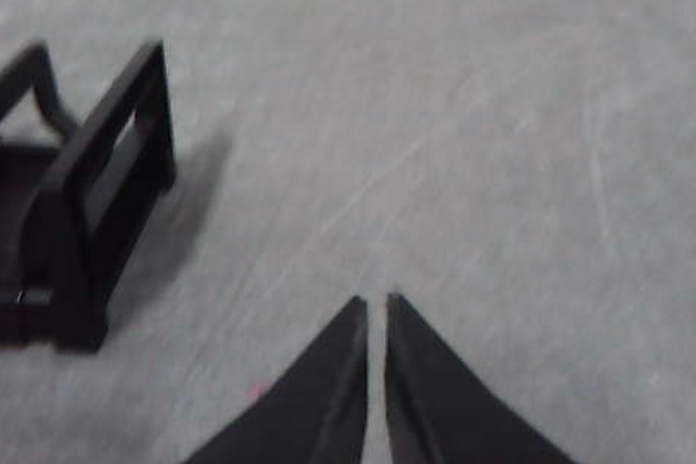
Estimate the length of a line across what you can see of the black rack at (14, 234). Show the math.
Real size ≈ 13.2 cm
Opposite edges: (24, 342), (33, 45)
Apparent size = √((33 − 24)² + (342 − 45)²) = 297 px
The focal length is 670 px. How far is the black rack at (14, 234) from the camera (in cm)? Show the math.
Distance = focal length × real size ÷ apparent size = 670 × 13.2 ÷ 297 = 29.8 cm
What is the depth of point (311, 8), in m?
0.580
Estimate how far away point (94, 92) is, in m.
0.430
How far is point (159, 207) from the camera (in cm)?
33.7
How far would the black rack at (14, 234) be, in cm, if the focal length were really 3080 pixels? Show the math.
Distance = focal length × real size ÷ apparent size = 3080 × 13.2 ÷ 297 = 136.9 cm
